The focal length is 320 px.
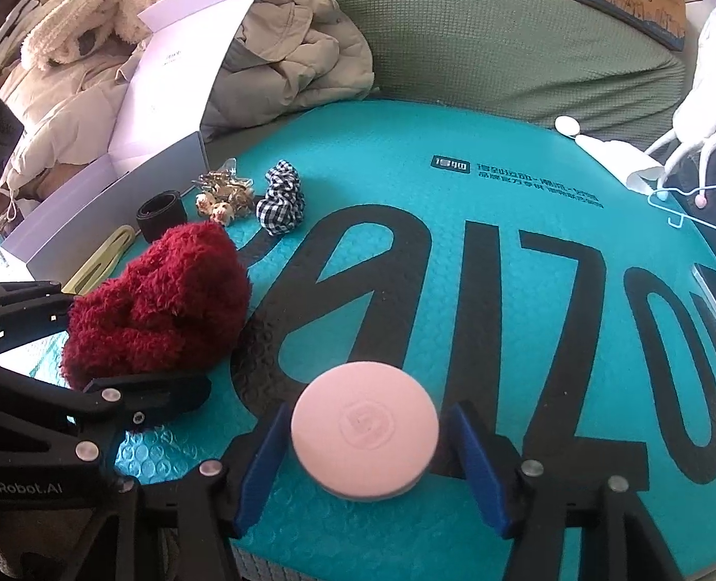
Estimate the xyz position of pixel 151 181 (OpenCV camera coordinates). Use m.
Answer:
(-0.200, -0.111, 0.248)

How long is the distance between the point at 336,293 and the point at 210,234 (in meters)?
0.075

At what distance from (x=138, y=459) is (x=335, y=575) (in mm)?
101

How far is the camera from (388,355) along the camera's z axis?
14.4cm

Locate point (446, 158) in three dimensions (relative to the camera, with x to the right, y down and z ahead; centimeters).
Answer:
(9.3, -14.4, 31.0)

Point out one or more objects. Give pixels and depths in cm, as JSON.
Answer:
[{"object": "pink round case", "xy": [364, 433], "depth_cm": 9.6}]

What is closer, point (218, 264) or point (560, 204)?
point (218, 264)

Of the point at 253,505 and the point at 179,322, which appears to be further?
the point at 179,322

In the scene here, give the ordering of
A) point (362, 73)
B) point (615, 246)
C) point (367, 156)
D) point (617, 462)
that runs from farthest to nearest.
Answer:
1. point (362, 73)
2. point (367, 156)
3. point (615, 246)
4. point (617, 462)

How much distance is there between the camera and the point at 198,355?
127mm

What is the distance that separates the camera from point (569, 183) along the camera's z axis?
0.938ft

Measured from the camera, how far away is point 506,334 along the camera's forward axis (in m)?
0.148

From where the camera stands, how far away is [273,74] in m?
0.439

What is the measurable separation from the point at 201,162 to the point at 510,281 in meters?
0.331

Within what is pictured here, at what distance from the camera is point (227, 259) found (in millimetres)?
136

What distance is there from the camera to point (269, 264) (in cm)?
19.6

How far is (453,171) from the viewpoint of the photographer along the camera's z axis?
0.286 meters
